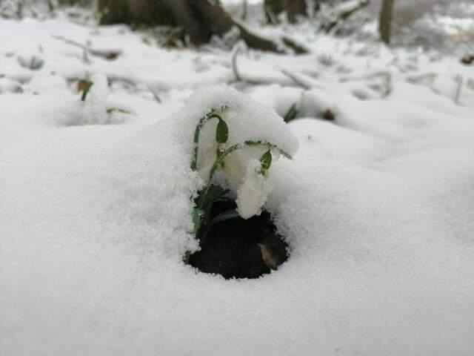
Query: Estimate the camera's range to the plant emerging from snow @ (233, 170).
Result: about 23.7 centimetres
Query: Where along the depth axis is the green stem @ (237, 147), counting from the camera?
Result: about 22.7 centimetres
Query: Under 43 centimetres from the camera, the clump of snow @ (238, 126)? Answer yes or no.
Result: yes
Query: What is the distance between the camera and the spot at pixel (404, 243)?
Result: about 23.3 centimetres
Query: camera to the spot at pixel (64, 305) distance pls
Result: about 18.3 centimetres
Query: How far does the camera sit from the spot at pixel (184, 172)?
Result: about 23.3 centimetres
